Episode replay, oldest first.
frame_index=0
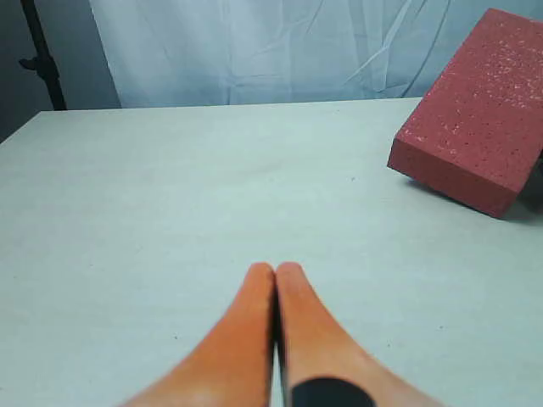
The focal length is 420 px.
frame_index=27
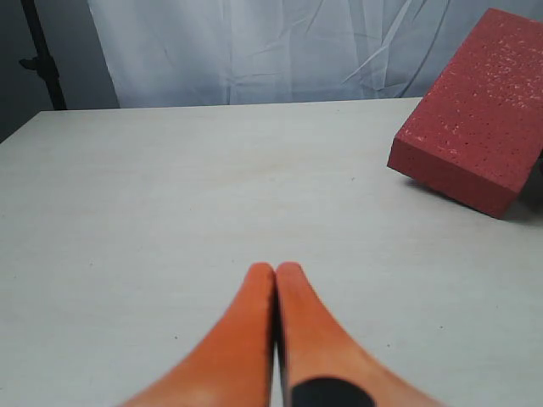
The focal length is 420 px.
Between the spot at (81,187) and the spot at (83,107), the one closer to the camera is the spot at (81,187).
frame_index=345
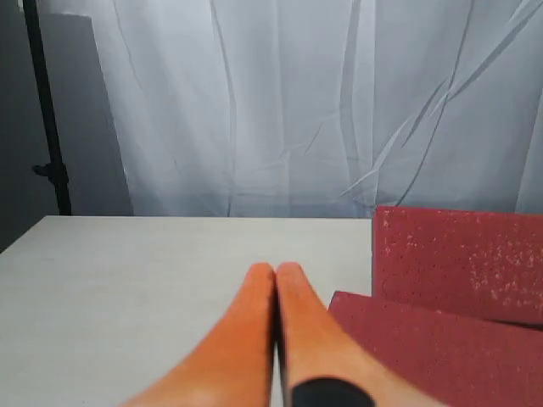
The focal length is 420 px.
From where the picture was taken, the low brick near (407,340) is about 15 inches away.
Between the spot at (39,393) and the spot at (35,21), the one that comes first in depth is the spot at (39,393).
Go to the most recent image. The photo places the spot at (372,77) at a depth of 26 inches.
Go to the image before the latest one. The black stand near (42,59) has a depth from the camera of 28 inches.
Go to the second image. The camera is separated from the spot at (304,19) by 26 inches.
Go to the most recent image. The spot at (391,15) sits 24 inches from the camera.
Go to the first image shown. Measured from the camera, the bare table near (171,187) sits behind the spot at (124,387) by 8 inches.
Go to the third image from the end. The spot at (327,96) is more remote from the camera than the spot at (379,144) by 7 inches.
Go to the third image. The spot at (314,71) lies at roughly 26 inches from the camera.
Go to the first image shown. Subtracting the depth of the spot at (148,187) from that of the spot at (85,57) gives 9 inches.
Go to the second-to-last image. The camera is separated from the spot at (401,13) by 25 inches.
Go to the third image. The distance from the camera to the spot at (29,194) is 31 inches.
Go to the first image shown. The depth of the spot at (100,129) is 25 inches.
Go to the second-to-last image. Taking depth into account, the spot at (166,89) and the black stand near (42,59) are 8 inches apart.
